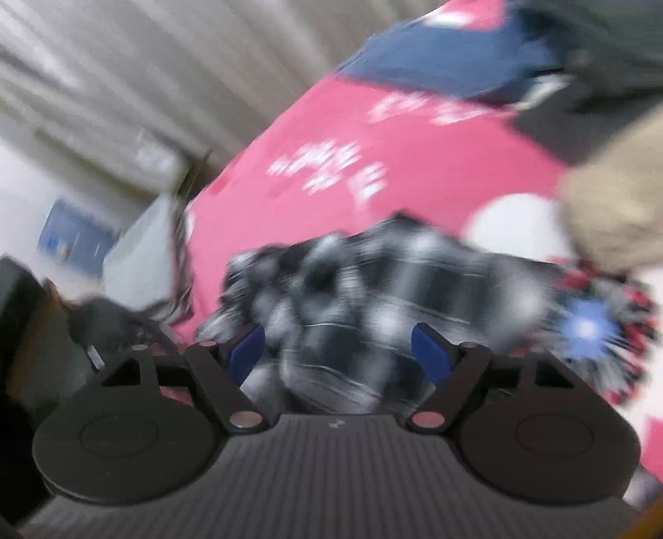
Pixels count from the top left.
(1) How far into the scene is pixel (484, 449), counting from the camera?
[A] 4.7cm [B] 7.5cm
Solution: [A]
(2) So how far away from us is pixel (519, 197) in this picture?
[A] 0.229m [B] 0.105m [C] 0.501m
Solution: [A]
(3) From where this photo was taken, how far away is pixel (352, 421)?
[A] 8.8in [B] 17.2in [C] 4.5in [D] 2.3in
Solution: [D]
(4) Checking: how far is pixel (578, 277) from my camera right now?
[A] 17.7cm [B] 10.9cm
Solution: [A]
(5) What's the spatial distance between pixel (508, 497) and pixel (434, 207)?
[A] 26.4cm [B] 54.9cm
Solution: [A]
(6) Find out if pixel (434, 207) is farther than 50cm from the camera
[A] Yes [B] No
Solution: [B]
